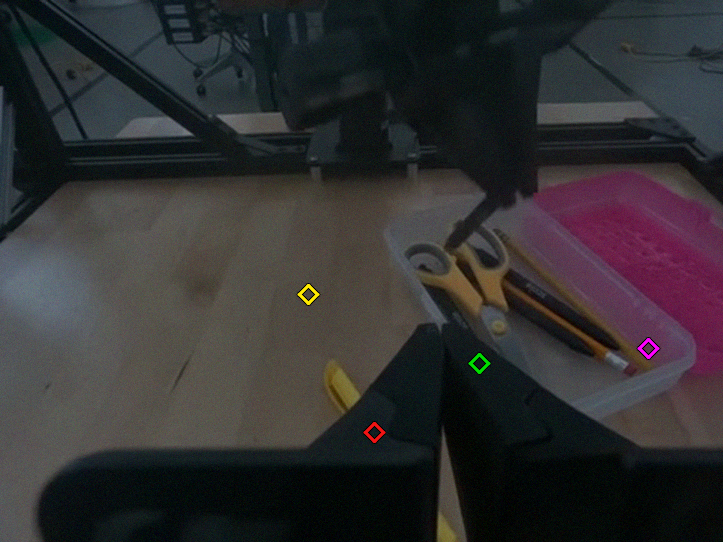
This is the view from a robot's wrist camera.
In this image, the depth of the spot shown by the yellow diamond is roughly 15.7 inches.
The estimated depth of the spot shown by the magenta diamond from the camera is 12.2 inches.
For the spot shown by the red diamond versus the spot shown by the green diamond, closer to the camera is the spot shown by the red diamond.
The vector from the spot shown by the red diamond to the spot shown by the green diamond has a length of 1.1 inches.
